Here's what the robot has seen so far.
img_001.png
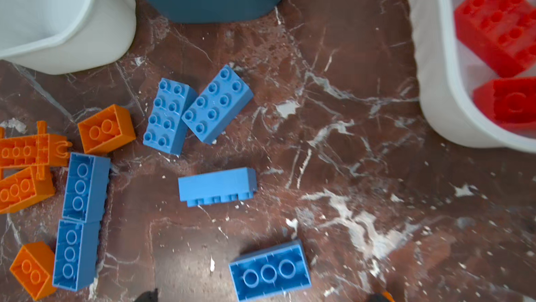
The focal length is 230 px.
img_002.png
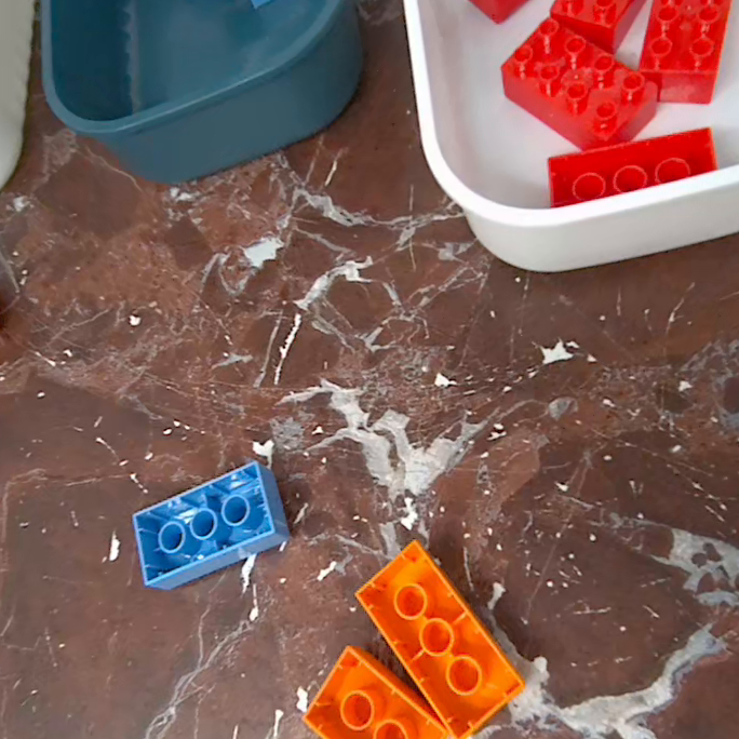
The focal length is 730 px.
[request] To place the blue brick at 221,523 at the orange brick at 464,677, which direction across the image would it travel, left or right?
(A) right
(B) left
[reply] A
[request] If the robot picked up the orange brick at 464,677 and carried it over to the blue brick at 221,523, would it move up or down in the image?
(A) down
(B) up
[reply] B
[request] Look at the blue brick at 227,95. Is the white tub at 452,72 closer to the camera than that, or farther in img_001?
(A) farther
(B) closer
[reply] B
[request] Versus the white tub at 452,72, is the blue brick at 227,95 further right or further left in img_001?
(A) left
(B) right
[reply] A
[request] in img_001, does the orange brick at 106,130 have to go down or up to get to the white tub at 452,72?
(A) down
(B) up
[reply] B
